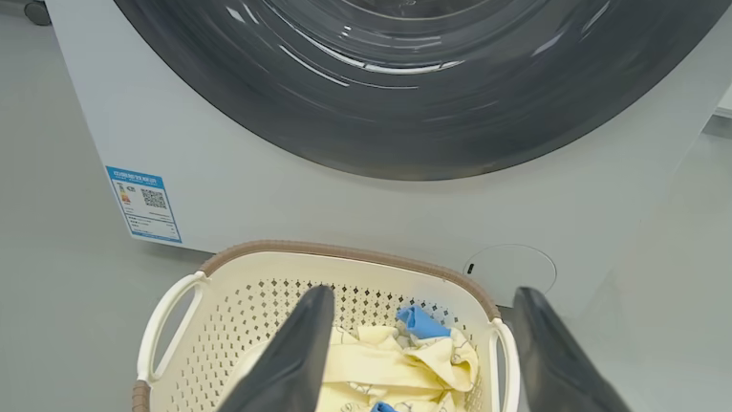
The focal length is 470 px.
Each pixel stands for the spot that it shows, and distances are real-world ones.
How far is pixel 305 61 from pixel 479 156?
0.539 feet

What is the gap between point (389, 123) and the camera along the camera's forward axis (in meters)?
0.41

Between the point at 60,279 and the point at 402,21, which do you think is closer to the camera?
the point at 402,21

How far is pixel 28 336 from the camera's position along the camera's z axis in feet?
1.80

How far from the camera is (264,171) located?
0.51 m

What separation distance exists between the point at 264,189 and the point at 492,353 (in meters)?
0.29

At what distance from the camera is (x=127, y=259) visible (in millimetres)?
638

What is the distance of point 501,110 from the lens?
0.38 metres

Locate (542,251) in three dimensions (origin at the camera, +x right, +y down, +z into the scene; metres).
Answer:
(0.197, 0.053, 0.512)

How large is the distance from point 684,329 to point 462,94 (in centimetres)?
50.9

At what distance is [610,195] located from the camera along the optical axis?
447 mm

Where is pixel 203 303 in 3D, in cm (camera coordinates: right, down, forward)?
(-14.9, 9.1, 44.8)

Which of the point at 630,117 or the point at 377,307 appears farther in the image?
the point at 377,307

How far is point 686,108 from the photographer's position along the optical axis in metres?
0.38

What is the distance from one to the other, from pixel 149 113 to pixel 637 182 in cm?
48.1

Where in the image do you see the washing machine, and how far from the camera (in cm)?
(270,184), 52.4 cm

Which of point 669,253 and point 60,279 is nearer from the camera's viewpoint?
point 60,279

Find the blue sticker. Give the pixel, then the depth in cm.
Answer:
[142,202], 57.9 cm

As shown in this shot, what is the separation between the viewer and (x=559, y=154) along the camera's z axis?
42.9cm
